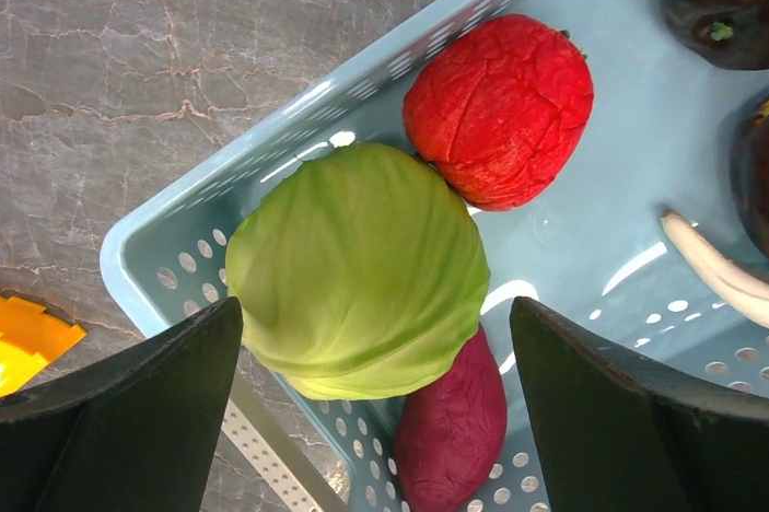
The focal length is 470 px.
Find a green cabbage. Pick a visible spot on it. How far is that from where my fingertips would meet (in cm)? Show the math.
Where the fingertips would meet: pixel (375, 310), depth ≈ 14.9 cm
Green cabbage: pixel (359, 271), depth ≈ 14.4 cm
Ahead = object depth - fingertip depth = 14.4 - 14.9 = -0.5 cm
Right of the fingertips ≈ -0.5 cm
Down from the fingertips ≈ -1.2 cm
Distance = √(ahead² + right² + down²) = √((-0.5)² + (-0.5)² + (-1.2)²) = 1.4 cm
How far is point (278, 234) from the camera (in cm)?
14.8
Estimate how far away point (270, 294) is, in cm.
14.9
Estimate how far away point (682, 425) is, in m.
0.07
